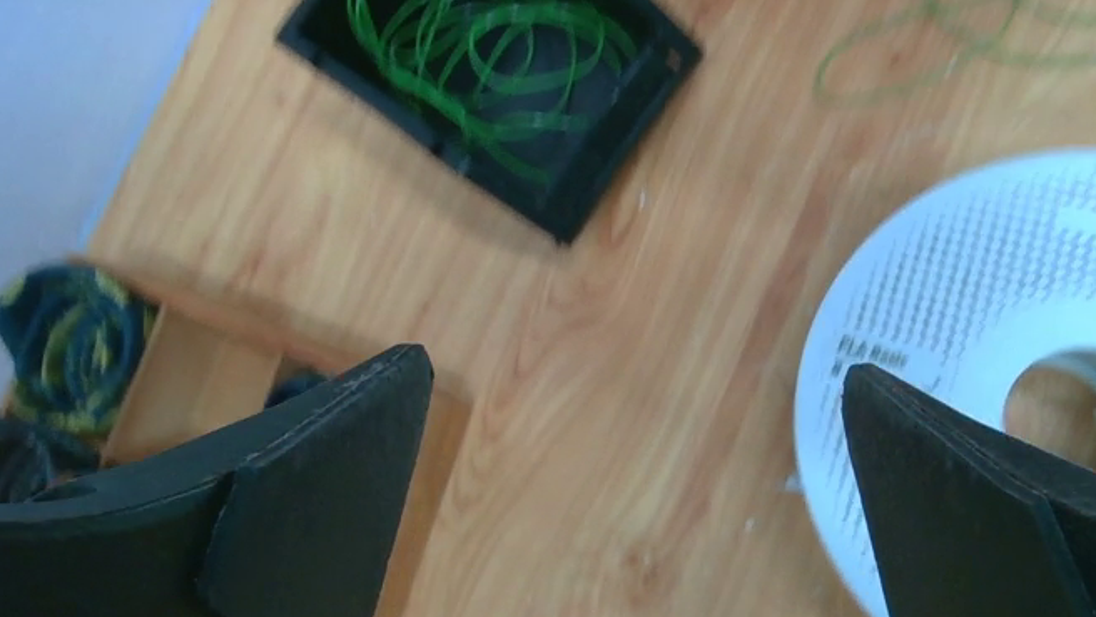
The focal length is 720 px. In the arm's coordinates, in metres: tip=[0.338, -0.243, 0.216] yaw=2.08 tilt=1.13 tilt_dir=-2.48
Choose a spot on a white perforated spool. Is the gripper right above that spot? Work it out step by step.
White perforated spool: at (1080, 256)
Going straight down, the gripper lands at: (771, 419)
Error right in the image: about 0.120 m
Error up in the image: about 0.055 m
Image right, in the arm's axes = (cos(yaw), sin(yaw)) = (cos(2.08), sin(2.08)) = (-0.487, 0.873)
Image up, in the arm's axes = (-sin(yaw), cos(yaw)) = (-0.873, -0.487)
Move = error right * image right + error up * image up = 0.120 * (-0.487, 0.873) + 0.055 * (-0.873, -0.487) = (-0.106, 0.078) m
Target = tip + move = (0.338, -0.243) + (-0.106, 0.078) = (0.232, -0.165) m
Length of the move = sqrt((-0.106)^2 + 0.078^2) = 0.132 m
Lined up (within 0.02 m)? 0.132 >= 0.02, so no
